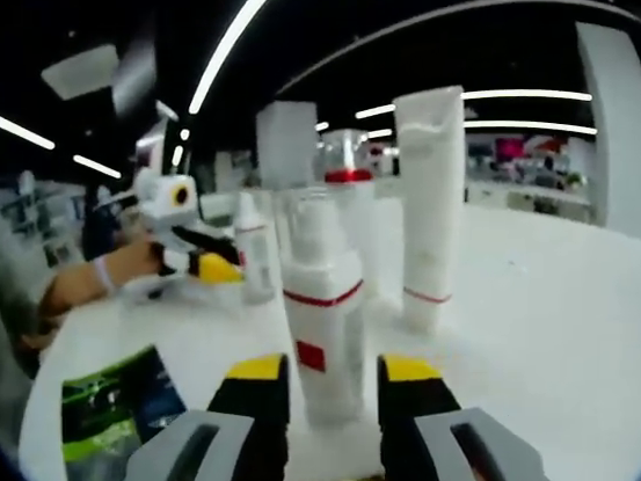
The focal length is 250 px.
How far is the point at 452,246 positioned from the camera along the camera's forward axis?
0.156 m

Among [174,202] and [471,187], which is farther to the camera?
[471,187]

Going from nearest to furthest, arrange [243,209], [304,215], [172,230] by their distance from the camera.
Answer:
[304,215]
[243,209]
[172,230]

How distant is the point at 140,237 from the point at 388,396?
0.329 meters

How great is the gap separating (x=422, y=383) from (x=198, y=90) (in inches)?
169.80

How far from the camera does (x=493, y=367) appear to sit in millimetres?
121

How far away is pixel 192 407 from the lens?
0.117m

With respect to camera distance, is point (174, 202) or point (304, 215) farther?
point (174, 202)

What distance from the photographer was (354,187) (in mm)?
211

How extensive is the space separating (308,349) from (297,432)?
0.202ft

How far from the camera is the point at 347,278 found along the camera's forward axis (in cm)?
8.5

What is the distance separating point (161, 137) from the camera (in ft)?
2.397

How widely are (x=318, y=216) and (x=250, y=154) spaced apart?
5.177 m

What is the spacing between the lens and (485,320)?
173mm

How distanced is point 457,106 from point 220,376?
0.248 m

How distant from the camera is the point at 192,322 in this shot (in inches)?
8.72

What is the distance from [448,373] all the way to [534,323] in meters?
0.109

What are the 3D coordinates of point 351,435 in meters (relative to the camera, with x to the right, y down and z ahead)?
(0.015, 0.103, 0.099)

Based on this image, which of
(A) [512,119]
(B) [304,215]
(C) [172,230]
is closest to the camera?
(B) [304,215]

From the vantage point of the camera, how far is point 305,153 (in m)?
4.468

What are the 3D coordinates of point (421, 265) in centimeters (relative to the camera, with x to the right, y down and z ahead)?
(7.4, 1.8, 16.9)

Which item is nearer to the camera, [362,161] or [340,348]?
[340,348]

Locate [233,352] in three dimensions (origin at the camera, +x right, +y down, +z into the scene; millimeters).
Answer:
(-71, 90, 175)
